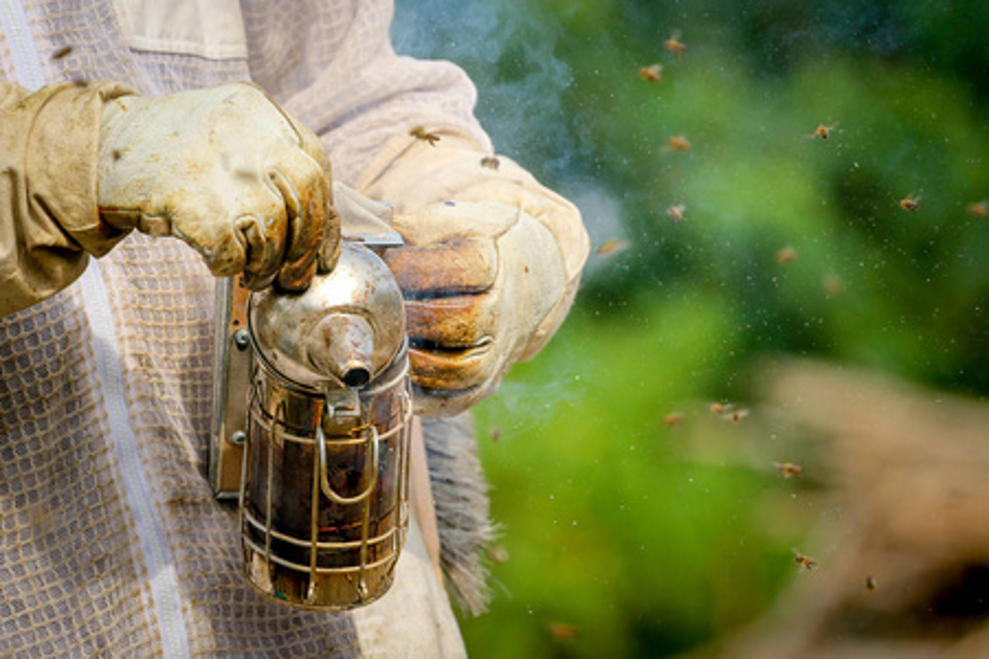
point x=445, y=280 depth ... 49.8 inches
which farther the smoker nozzle or the tan leather glove at x=475, y=262 ... the tan leather glove
dist the smoker canister at x=328, y=438 to the tan leather glove at x=475, y=262 ... 8.7 inches
the smoker canister depth ... 43.9 inches
3D distance between the smoker nozzle at x=343, y=348 and point x=198, y=172 ... 5.3 inches
range point x=401, y=132 to point x=86, y=455 ... 18.5 inches
point x=198, y=172 camera range ... 39.5 inches
